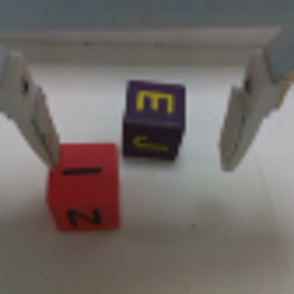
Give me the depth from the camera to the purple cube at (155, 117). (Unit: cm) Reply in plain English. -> The purple cube at (155, 117) lies at roughly 20.3 cm from the camera.
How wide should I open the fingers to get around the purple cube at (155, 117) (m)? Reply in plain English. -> To fit around the purple cube at (155, 117), the fingers should spread 0.033 m.
